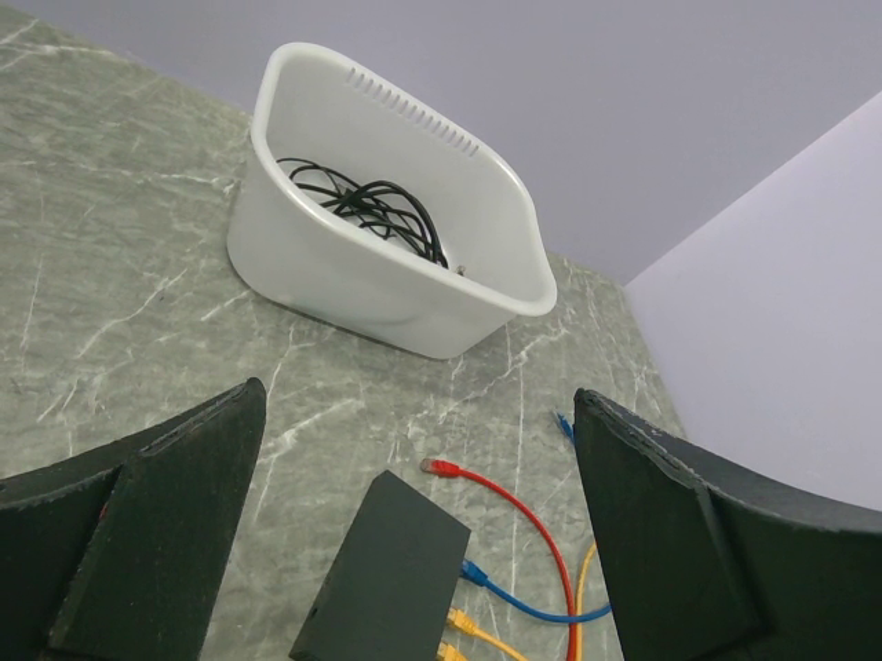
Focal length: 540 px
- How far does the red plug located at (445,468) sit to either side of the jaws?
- 1.0 cm right, more or less.
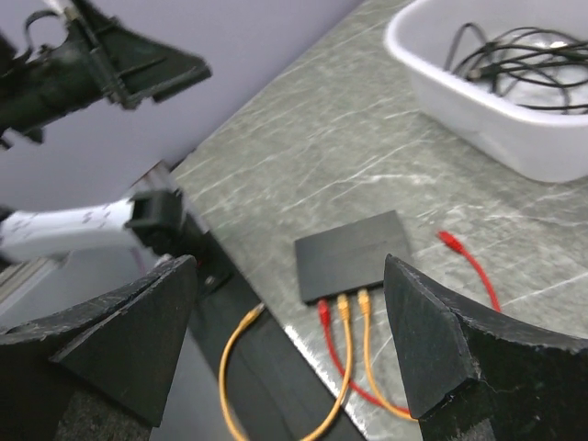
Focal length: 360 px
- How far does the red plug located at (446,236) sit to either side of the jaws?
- 19.8 cm right, more or less.
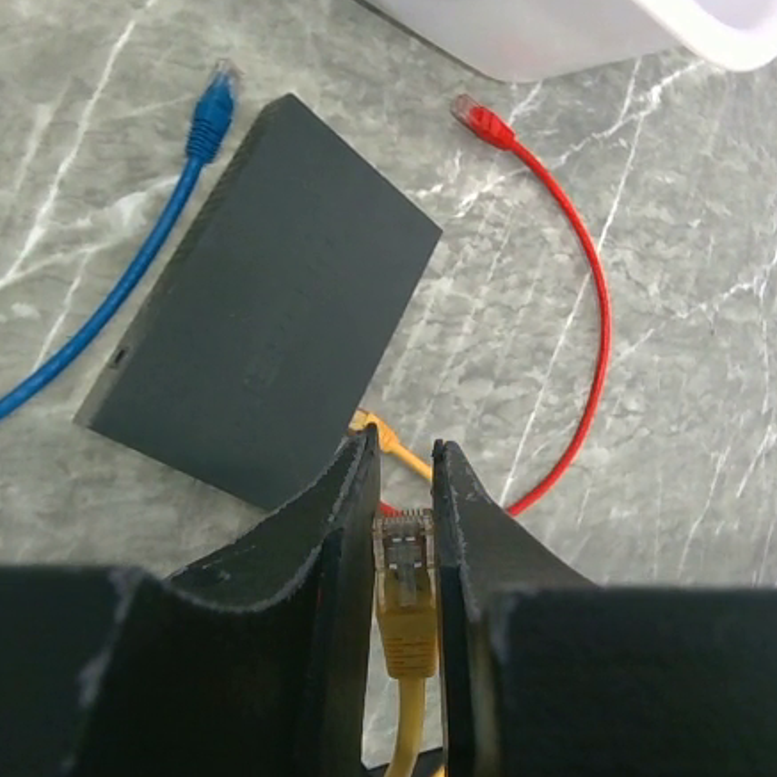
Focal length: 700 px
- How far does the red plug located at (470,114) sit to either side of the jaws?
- 2.0 cm right, more or less.
